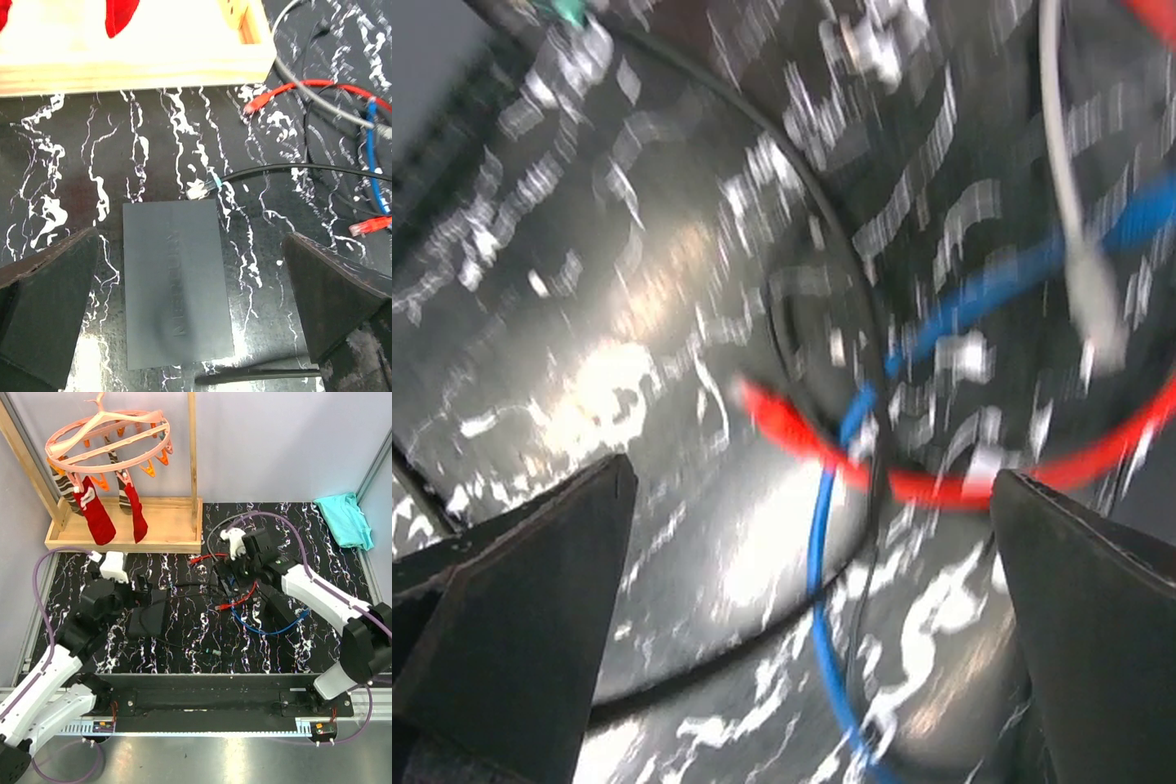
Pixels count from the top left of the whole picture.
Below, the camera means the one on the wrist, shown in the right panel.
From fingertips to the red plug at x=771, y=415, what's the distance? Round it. Around 12 cm.
